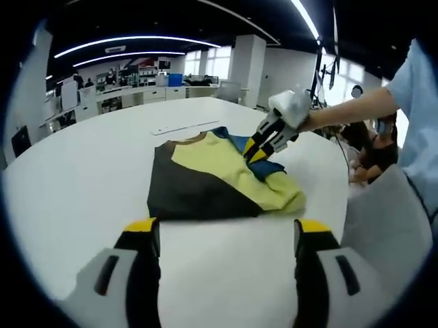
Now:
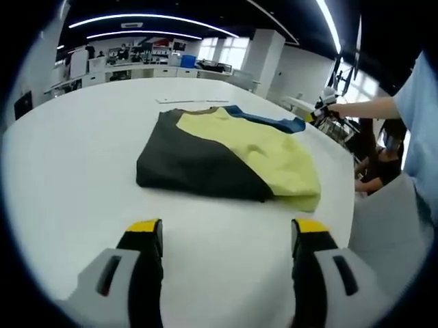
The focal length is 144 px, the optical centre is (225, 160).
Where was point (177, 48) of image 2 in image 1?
[163, 67]
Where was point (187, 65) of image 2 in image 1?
[175, 84]
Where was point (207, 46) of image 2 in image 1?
[192, 60]
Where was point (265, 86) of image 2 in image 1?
[254, 92]
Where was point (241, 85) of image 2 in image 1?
[230, 97]
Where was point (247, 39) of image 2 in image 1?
[229, 47]
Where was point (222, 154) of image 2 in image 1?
[214, 183]
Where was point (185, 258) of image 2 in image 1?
[197, 269]
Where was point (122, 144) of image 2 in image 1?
[130, 183]
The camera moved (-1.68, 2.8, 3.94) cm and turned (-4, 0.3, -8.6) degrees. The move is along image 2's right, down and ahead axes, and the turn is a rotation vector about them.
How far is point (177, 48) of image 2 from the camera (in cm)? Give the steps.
In image 1: (163, 67)
Lens distortion: too large to triangulate
Estimated depth ≈ 364.9 cm
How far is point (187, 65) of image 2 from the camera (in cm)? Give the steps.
In image 1: (175, 84)
Lens distortion: too large to triangulate
Estimated depth ≈ 210.1 cm
